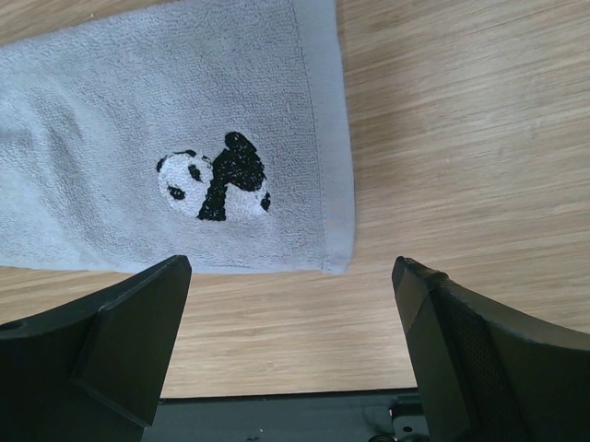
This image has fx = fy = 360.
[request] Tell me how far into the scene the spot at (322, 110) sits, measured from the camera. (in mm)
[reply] Approximately 168 millimeters.
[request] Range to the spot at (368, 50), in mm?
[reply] Approximately 153 millimeters.
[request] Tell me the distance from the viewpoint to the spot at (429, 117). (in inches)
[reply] Approximately 6.4 inches.
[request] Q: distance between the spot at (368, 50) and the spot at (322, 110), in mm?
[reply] Approximately 32 millimeters.
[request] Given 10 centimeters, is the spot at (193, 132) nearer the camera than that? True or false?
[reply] False.
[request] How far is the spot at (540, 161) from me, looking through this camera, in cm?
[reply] Approximately 16.2 centimeters.
